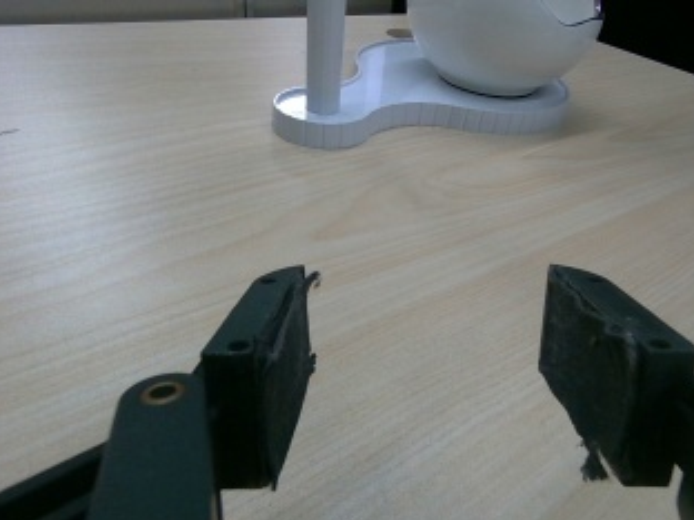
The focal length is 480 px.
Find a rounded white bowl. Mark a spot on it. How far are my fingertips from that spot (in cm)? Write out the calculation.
Where the fingertips would meet: at (430, 298), depth: about 11.4 cm
Rounded white bowl: at (501, 45), depth: about 29.6 cm
Forward = object depth - fingertip depth = 29.6 - 11.4 = 18.2 cm
Right of the fingertips: about 5.9 cm
Down from the fingertips: about -14.4 cm
Distance = sqrt(forward^2 + right^2 + down^2) = sqrt(18.2^2 + 5.9^2 + (-14.4)^2) = 23.9 cm
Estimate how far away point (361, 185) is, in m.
0.25
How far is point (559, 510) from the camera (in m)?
0.13
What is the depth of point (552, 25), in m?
0.29
